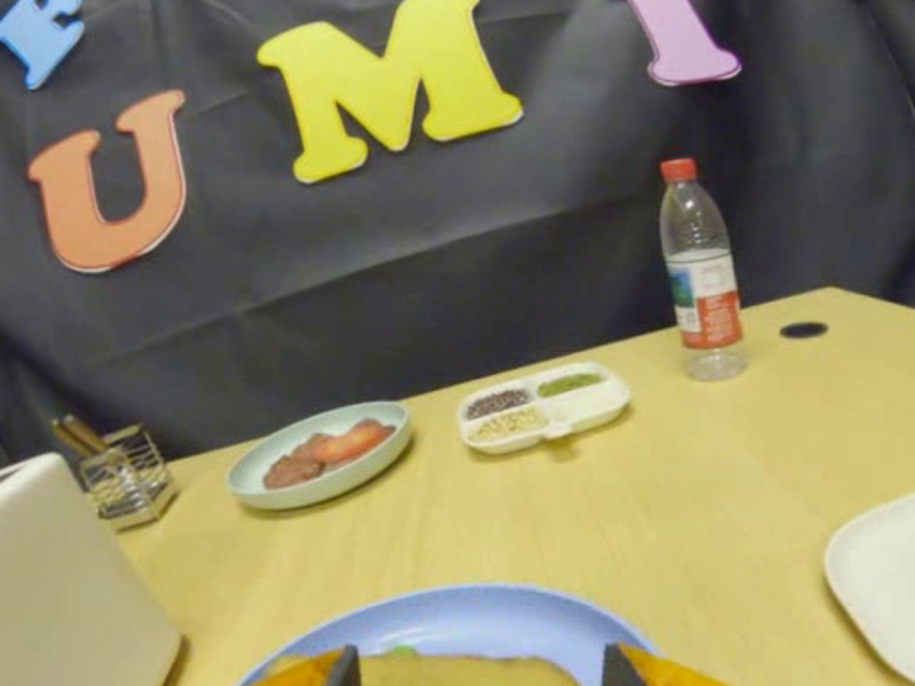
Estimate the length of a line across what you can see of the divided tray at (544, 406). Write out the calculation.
True size ≈ 16.6 cm
Edges: (459, 431), (625, 384)
Size in pixels = √((625 - 459)² + (431 - 384)²) = 173 px
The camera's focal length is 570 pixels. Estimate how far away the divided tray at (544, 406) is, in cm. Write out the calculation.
Distance from the camera = focal length × true size / size in pixels = 570 × 16.6 / 173 = 54.7 cm
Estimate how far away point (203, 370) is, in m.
0.829
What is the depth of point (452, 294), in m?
0.825
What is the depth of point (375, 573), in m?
0.361
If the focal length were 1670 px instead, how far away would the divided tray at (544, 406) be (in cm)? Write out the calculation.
Distance from the camera = focal length × true size / size in pixels = 1670 × 16.6 / 173 = 160.2 cm
